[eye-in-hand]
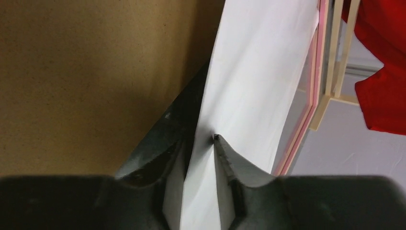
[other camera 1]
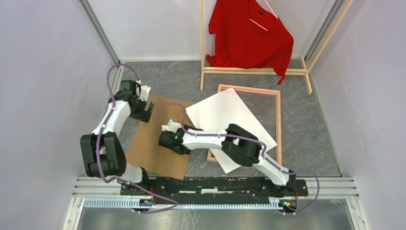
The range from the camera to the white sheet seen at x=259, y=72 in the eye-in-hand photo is 22 centimetres.
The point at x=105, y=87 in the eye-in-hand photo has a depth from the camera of 10 centimetres.
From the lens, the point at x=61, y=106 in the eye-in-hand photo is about 9 centimetres away.
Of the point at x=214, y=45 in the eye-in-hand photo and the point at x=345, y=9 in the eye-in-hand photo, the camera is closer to the point at x=214, y=45 in the eye-in-hand photo.
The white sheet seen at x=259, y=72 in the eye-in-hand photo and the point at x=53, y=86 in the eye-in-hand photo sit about 19 centimetres from each other.
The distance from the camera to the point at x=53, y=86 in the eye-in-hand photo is 8 centimetres.
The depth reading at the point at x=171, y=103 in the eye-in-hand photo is 14 centimetres.
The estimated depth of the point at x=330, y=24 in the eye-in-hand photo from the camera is 44 centimetres.
